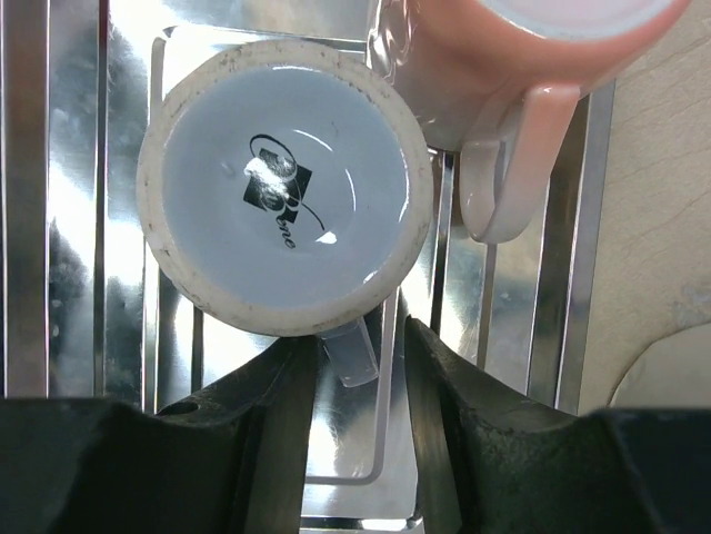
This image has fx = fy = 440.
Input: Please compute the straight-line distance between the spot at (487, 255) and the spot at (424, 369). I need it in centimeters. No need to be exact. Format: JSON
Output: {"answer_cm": 11}
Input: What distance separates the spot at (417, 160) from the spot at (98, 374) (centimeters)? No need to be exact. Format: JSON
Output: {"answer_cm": 18}
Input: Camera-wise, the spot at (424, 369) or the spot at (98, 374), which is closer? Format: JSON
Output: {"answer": "spot at (424, 369)"}
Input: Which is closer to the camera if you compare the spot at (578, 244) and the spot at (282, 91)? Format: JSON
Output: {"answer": "spot at (282, 91)"}
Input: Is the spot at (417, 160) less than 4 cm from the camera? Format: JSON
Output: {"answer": false}
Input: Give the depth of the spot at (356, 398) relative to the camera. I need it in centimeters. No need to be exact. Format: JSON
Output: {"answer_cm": 20}
